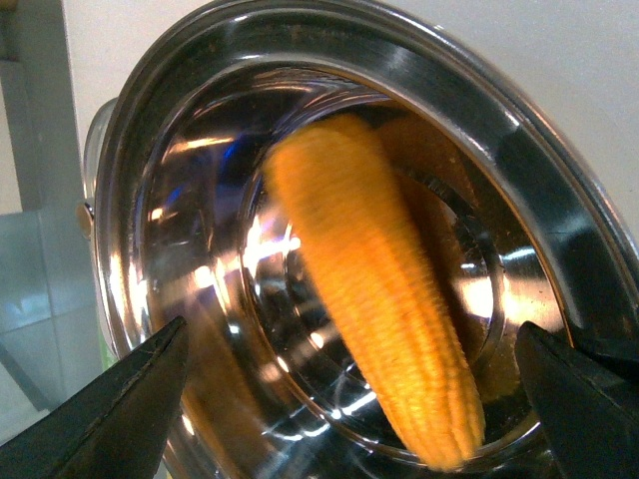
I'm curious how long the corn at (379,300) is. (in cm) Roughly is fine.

15

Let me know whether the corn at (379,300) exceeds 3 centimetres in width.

Yes.

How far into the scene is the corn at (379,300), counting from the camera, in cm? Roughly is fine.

15

